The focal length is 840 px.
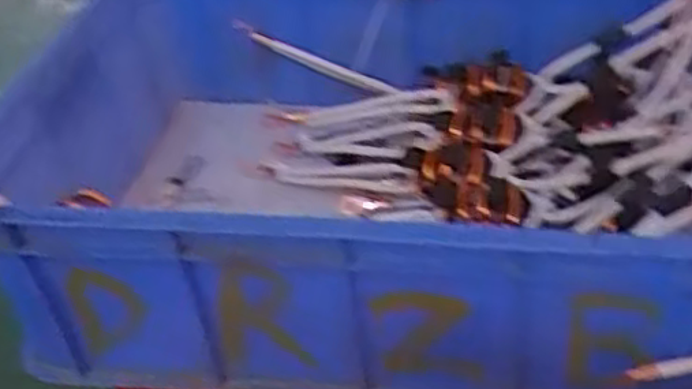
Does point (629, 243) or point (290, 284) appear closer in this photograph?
point (629, 243)

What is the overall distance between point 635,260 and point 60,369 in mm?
482

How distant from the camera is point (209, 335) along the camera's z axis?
0.68 meters

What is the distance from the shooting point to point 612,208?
649 mm

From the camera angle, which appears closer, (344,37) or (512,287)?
(512,287)

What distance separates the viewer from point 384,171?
81.4 cm

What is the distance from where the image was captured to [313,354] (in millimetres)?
668

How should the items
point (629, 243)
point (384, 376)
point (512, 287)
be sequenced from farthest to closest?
point (384, 376), point (512, 287), point (629, 243)

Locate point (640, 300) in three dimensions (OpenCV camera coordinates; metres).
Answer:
(0.202, 0.073, 0.561)

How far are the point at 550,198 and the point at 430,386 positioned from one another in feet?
0.62

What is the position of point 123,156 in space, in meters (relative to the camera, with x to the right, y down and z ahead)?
(-0.220, -0.039, 0.870)

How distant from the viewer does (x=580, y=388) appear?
640mm

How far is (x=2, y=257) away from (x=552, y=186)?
1.436 feet

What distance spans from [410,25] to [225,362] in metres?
0.41

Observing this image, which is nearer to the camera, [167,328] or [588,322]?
[588,322]

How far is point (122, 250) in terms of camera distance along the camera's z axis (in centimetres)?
60.7

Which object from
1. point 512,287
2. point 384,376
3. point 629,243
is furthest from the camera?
point 384,376

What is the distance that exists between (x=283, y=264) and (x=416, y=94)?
1.057ft

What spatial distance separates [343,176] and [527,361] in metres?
0.29

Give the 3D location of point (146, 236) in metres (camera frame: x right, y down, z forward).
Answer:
(-0.134, 0.028, 0.589)

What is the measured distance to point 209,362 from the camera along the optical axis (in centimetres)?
70.6

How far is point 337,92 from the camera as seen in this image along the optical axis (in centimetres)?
91.9

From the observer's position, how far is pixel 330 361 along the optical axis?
66.9cm
